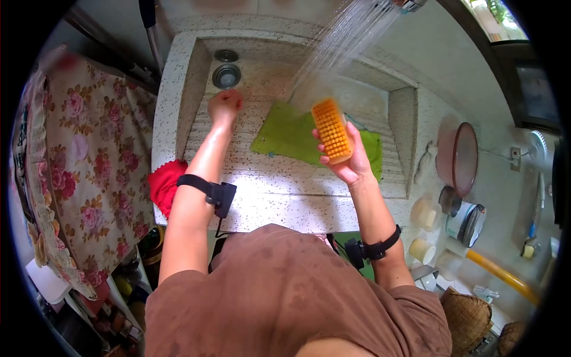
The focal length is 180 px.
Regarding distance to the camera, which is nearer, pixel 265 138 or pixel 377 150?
pixel 265 138

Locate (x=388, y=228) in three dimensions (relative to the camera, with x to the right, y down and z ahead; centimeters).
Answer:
(20.4, 9.3, 31.7)

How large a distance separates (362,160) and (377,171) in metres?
0.321

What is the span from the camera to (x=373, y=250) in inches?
12.85

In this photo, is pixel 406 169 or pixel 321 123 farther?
pixel 406 169

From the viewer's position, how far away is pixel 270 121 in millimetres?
577

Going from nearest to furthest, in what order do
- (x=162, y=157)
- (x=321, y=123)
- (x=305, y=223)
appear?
(x=321, y=123) → (x=162, y=157) → (x=305, y=223)

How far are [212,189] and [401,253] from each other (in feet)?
1.274

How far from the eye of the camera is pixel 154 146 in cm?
38.7

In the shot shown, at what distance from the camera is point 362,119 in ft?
2.207

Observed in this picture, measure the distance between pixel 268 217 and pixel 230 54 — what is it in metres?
0.566

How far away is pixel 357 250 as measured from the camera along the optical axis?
0.353 metres

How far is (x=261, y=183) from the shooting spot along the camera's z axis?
1.624 ft

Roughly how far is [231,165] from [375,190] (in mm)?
377

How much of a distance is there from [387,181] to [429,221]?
0.236 metres

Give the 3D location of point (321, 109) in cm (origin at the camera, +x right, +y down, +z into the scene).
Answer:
(6.7, -14.2, 33.5)

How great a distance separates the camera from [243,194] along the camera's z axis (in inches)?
18.39

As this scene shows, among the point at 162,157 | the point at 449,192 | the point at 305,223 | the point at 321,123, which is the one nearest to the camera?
the point at 321,123

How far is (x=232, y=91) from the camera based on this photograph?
1.205 ft

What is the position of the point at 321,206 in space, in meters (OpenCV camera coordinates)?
(0.099, 0.070, 0.508)

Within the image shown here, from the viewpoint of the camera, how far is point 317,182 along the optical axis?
53.1cm

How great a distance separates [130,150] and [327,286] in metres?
0.634

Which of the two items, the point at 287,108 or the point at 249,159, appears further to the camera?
the point at 287,108
